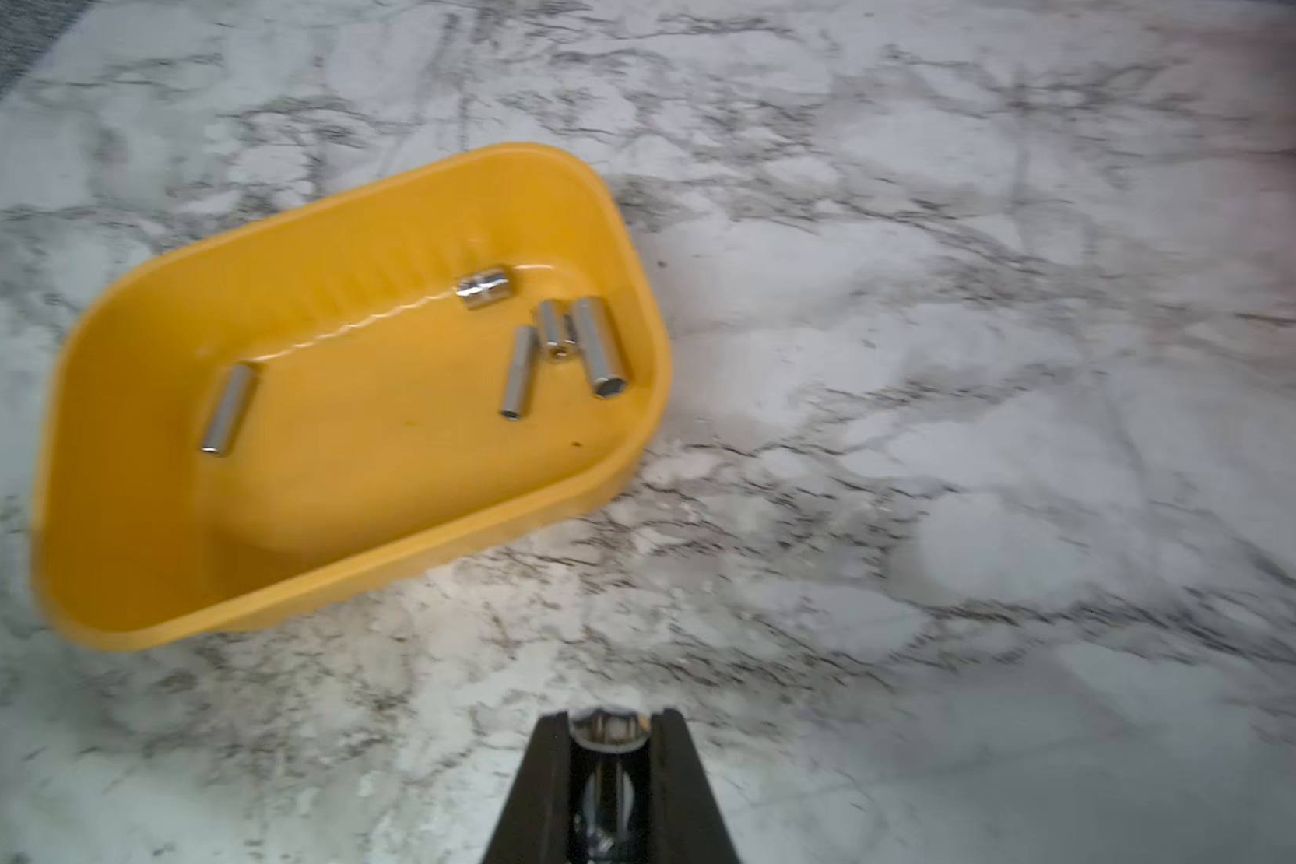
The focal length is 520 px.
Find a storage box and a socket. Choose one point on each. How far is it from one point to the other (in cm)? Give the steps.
Storage box: pixel (136, 563), depth ~ 21.7 cm
Socket: pixel (603, 785), depth ~ 7.5 cm
Gap in the image plane ~ 19.5 cm
Depth gap = 21.7 - 7.5 = 14.2 cm
Distance = sqrt(gap in the image plane**2 + depth gap**2) = sqrt(19.5**2 + 14.2**2) = 24.1 cm
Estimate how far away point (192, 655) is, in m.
0.235
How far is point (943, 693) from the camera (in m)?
0.202
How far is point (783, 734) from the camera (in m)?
0.202
